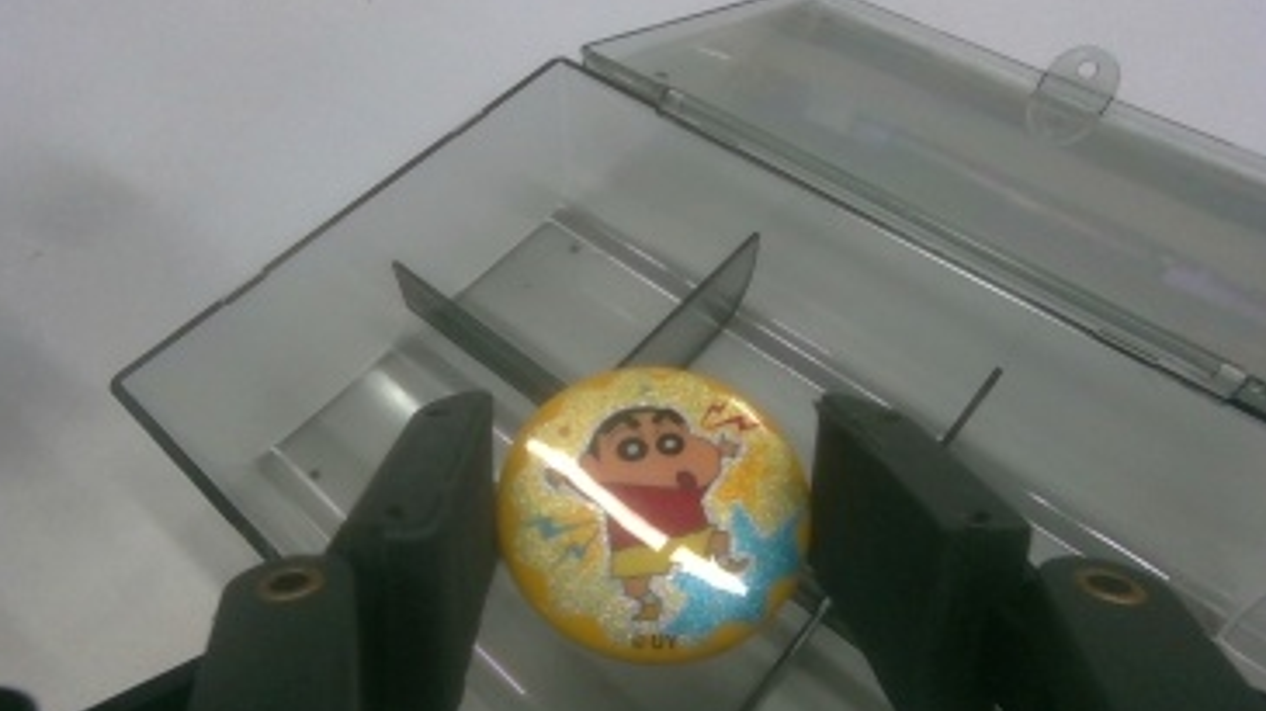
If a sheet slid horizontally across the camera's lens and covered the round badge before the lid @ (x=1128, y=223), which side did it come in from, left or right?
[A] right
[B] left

B

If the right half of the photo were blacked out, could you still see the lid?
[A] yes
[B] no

B

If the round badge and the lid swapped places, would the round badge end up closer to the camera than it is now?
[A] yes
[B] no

B

